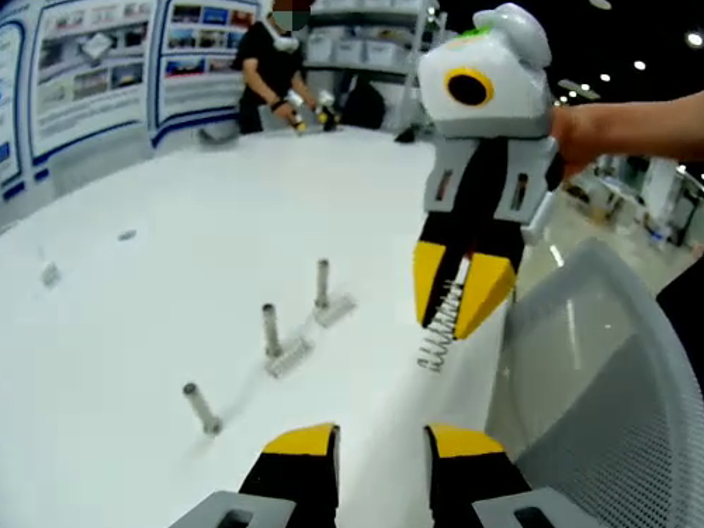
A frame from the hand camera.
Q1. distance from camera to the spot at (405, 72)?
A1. Its depth is about 193.0 centimetres.

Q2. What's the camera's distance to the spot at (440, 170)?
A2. 18.4 centimetres from the camera.

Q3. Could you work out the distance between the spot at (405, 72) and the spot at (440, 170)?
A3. Approximately 227.5 centimetres.

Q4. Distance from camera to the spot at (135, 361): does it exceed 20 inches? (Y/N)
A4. N.

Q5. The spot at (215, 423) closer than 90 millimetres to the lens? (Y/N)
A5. N.

